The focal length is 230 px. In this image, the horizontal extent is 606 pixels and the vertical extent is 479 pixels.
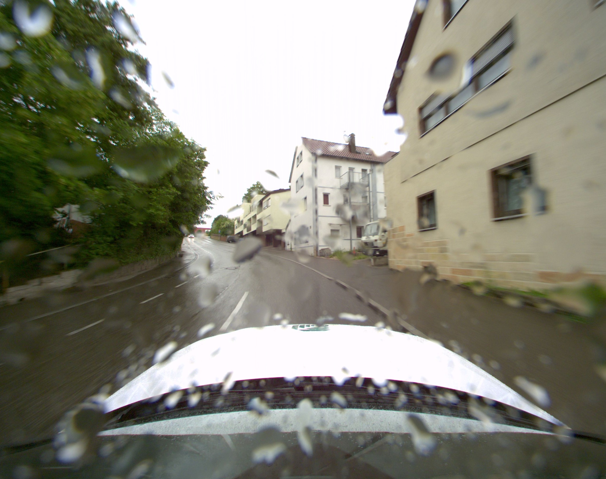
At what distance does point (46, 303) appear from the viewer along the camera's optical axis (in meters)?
5.83

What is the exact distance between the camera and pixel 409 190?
334 inches

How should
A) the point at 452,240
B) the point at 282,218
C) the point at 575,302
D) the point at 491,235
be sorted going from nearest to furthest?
the point at 575,302 → the point at 491,235 → the point at 452,240 → the point at 282,218

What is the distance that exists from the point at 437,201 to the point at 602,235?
3687 millimetres

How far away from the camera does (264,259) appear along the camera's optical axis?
59.3 feet

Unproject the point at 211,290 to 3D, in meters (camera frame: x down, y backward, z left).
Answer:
(1.66, -7.33, 3.09)

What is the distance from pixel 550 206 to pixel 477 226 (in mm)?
1553

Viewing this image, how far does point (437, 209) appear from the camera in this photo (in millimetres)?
7120

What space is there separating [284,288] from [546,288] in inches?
247

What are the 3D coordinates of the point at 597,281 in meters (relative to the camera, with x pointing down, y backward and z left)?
(0.68, -3.66, -4.69)

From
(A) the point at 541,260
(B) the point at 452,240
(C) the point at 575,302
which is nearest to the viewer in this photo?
(C) the point at 575,302

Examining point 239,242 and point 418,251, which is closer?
point 418,251

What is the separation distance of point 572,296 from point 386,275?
528 centimetres

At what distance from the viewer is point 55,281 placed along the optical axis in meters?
6.98

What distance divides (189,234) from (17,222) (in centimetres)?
1294

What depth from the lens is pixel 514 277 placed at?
4963mm

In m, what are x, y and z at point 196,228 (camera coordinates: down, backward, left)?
(-0.90, -21.16, 10.30)

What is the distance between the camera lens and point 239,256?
20.9 m

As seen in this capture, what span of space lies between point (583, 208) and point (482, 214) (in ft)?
5.96

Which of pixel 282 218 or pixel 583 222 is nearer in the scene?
pixel 583 222

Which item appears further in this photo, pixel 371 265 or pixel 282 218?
pixel 282 218

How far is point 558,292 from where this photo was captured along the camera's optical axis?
4210 millimetres

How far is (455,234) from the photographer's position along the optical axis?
6481 millimetres
